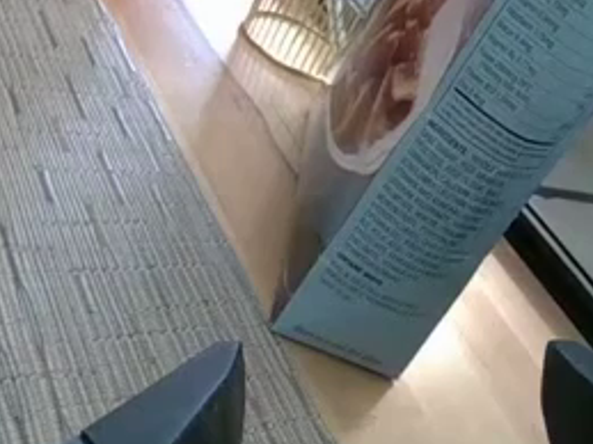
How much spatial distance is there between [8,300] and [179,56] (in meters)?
0.213

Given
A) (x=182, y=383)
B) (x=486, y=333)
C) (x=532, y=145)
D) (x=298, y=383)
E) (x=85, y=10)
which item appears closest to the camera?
(x=182, y=383)

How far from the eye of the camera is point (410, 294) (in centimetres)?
26.2

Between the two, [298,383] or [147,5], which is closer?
[298,383]

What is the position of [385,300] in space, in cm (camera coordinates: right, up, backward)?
(3.2, -2.9, -26.6)

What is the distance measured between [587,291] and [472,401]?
0.383ft

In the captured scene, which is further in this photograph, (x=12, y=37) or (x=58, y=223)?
(x=12, y=37)

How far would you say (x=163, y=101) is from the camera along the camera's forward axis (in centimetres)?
37.3

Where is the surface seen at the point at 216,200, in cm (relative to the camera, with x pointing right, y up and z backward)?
(-3.5, 0.9, -33.2)

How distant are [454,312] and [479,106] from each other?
0.504ft

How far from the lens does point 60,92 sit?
34.1 centimetres

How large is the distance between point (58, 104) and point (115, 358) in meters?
0.140

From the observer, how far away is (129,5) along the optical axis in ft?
1.417

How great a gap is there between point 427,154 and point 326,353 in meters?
0.096

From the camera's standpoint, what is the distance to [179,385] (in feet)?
0.288

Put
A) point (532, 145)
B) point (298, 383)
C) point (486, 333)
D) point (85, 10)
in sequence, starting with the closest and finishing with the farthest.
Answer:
point (532, 145)
point (298, 383)
point (486, 333)
point (85, 10)

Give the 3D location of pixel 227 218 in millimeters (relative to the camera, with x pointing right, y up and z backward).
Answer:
(-29, 1, -325)

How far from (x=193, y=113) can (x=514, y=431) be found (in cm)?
21.4

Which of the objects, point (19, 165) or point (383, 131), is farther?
point (19, 165)

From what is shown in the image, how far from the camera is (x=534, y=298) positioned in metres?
0.389

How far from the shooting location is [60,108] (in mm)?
332

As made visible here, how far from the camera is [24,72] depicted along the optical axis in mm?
340

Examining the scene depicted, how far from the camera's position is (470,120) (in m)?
0.221
